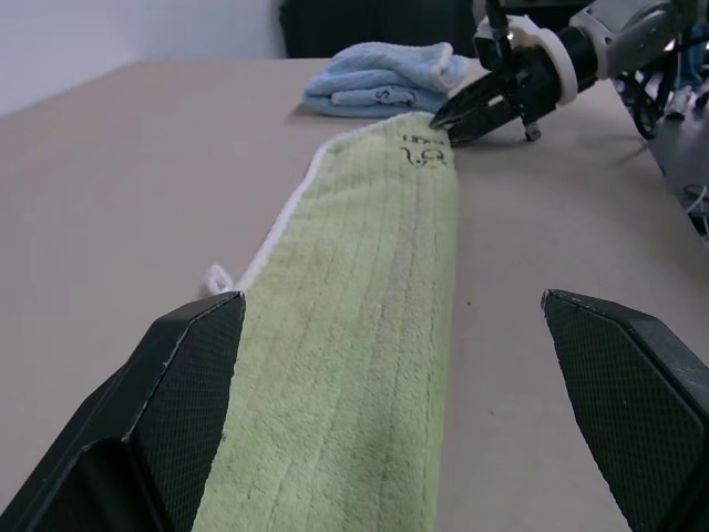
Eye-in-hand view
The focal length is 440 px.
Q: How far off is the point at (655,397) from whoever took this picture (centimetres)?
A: About 6.5 cm.
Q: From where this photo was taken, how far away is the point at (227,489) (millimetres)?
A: Depth: 143 mm.
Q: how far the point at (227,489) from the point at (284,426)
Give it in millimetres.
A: About 29 mm apart.
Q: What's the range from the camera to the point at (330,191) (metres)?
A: Somewhere near 0.316 m.
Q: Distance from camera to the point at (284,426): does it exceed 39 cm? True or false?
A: False.
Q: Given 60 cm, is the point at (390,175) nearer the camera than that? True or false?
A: True.
